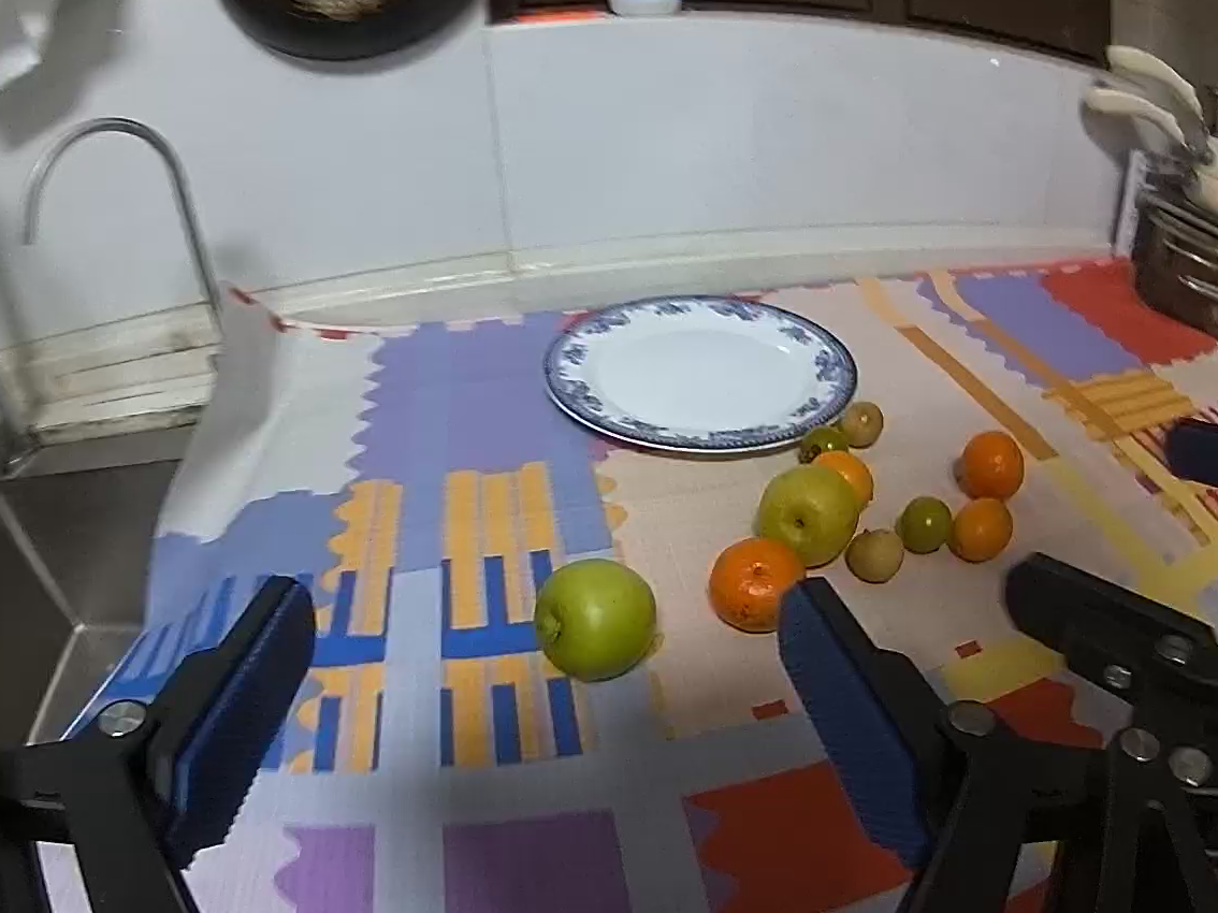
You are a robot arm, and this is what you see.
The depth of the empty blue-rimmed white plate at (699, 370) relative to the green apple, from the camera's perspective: farther.
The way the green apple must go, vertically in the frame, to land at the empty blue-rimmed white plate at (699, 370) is up.
